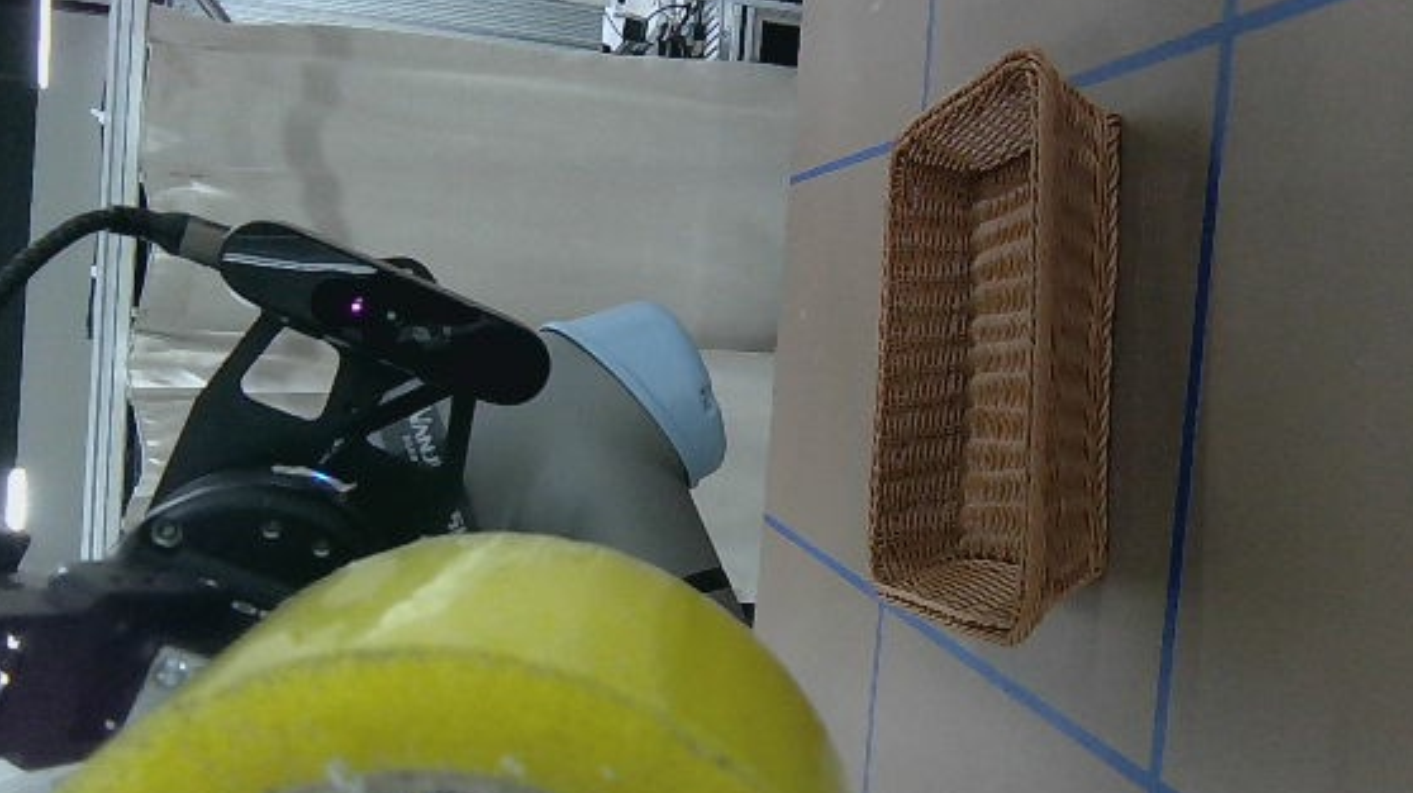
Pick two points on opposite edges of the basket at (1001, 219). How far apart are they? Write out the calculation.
True size ≈ 34.5 cm
Edge pixels: (984, 636), (1005, 61)
Apparent size = √((1005 - 984)² + (636 - 61)²) = 575 px
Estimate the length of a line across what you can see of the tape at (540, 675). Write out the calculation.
True size ≈ 9.1 cm
Edge pixels: (87, 763), (836, 763)
Apparent size = 836 - 87 = 749 px
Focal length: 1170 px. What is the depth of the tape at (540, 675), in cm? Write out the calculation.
Depth = focal length × true size / apparent size = 1170 × 9.1 / 749 = 14.2 cm
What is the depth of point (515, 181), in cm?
191.2
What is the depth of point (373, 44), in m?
1.855
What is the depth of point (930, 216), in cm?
87.0
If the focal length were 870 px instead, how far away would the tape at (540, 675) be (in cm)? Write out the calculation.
Depth = focal length × true size / apparent size = 870 × 9.1 / 749 = 10.6 cm
